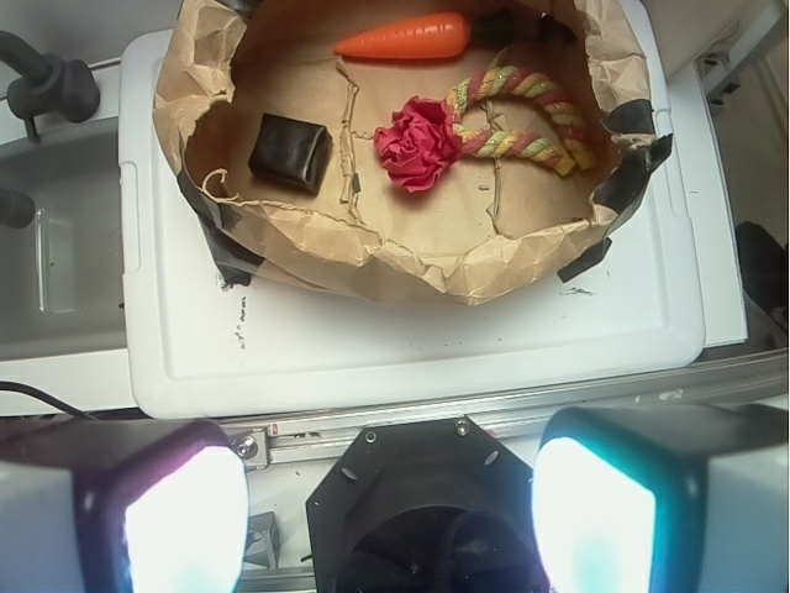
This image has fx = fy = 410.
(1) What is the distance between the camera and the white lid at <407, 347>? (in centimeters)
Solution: Around 28 cm.
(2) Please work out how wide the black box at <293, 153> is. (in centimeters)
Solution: Around 5 cm.
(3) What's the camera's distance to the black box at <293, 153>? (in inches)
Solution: Around 11 in.
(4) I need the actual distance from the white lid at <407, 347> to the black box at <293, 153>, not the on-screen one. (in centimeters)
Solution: Around 15 cm.
